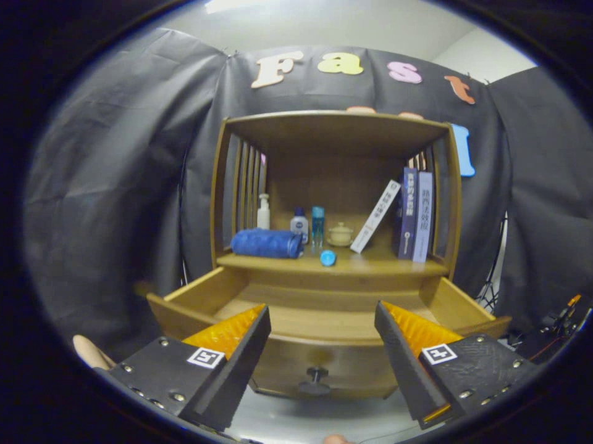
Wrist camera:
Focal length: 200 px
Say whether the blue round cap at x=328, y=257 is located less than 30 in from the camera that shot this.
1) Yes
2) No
1
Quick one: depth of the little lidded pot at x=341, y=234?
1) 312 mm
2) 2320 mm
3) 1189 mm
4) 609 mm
4
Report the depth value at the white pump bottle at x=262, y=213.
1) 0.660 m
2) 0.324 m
1
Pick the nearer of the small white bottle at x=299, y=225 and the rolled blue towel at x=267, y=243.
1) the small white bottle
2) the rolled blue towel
2
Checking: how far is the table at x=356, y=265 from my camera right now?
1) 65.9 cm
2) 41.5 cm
2
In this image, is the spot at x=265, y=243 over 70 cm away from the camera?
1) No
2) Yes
1
